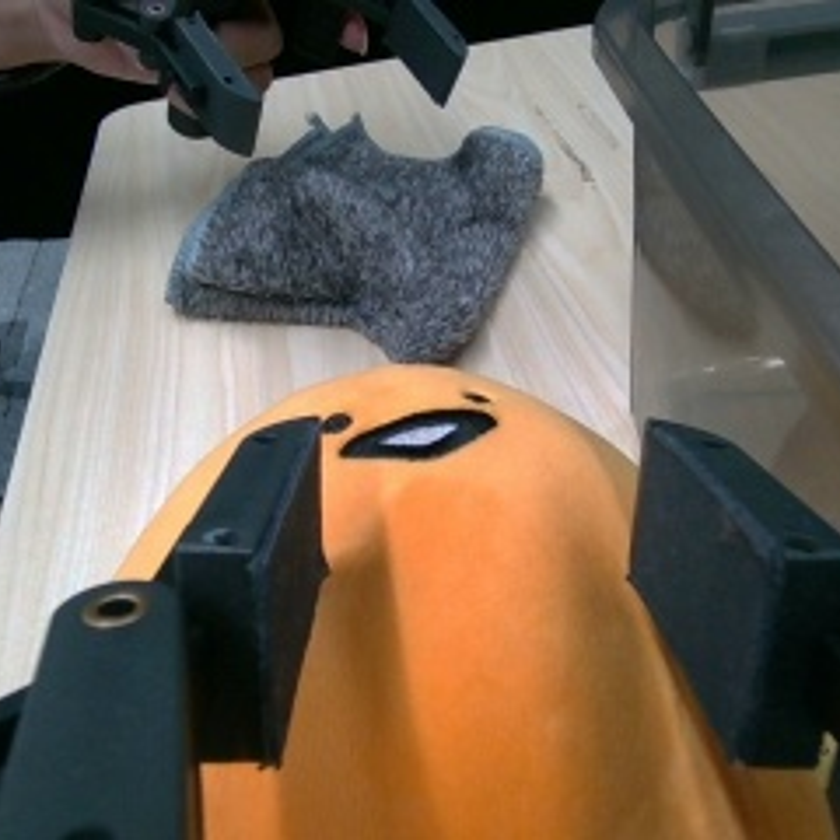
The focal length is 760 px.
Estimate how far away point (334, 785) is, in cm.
8.2
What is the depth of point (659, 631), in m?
0.09
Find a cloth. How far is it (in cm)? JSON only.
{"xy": [362, 236], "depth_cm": 29.4}
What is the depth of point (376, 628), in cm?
8.9
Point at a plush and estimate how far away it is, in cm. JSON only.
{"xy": [495, 715], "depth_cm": 8.0}
